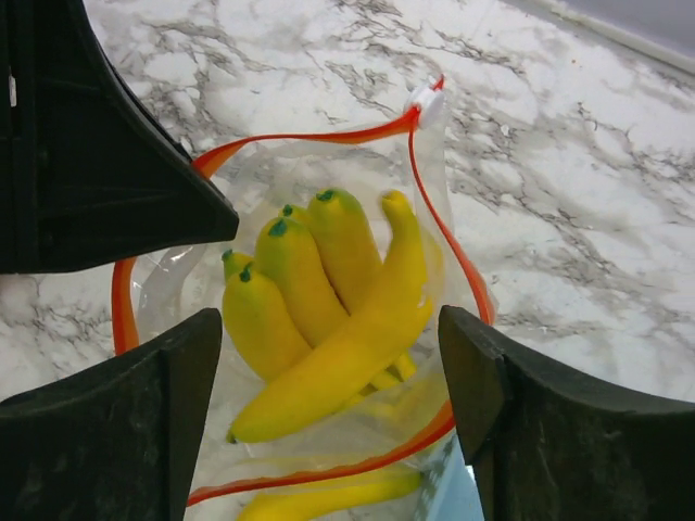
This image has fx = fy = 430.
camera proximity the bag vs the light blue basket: The light blue basket.
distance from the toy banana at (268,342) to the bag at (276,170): 23.5 centimetres.
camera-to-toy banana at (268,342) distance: 20.6 centimetres.
